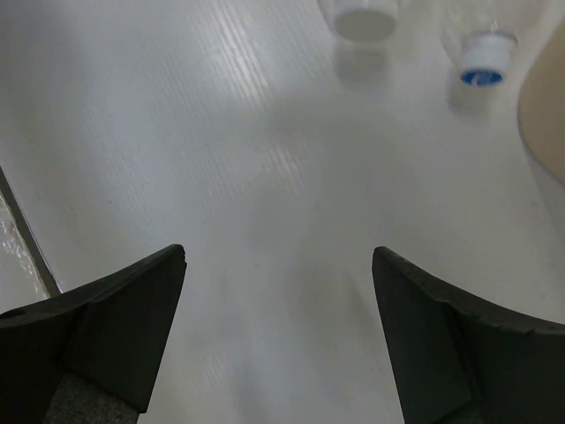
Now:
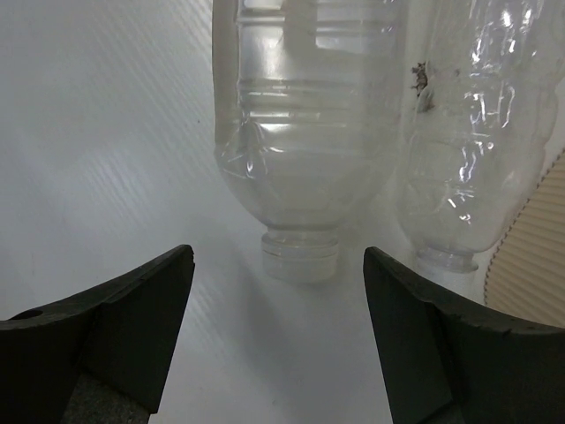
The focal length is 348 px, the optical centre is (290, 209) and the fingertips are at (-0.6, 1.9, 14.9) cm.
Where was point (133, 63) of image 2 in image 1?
out of view
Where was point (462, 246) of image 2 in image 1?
[502, 29]
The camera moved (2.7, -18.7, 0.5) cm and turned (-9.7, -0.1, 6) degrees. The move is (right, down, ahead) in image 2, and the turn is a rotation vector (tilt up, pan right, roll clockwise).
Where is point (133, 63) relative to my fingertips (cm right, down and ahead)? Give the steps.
In image 1: out of view, so can't triangulate
Depth by eye ≈ 20.3 cm
Right of the camera ≈ -9.3 cm
Down from the camera ≈ -8.6 cm
Offset = (right, down, depth) − fingertips = (-9.3, -8.6, 20.3) − (-0.6, 1.9, 14.9) = (-8.7, -10.5, 5.4) cm
Between the fingers? no
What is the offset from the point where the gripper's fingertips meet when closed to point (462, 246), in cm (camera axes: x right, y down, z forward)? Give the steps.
In image 1: (502, 29)
Lens distortion: small
With the camera's turn undone = (502, 29) rotated by (9.7, 0.1, -6) degrees = (502, -79)
Disparity in y = -79 − 246 = -325 px
Pixels from centre = -79 − 209 = -288 px
Depth = (focal length × move down − pixels from centre × move ahead) / disparity = (348 × (-18.7) − (-288) × 0.5) / (-325) = (-6507.6 − (-144)) / (-325) = -6363.6 / (-325) = 19.6 cm
Right of the camera = (x − centre x) × depth / focal length = (462 − 290) × 19.6 / 348 = 9.7 cm
Down from the camera = (y − centre y) × depth / focal length = (246 − 209) × 19.6 / 348 = 2.1 cm
Offset = (right, down, depth) − fingertips = (9.7, 2.1, 19.6) − (-0.6, 1.9, 14.9) = (10.3, 0.2, 4.7) cm
Between the fingers? no
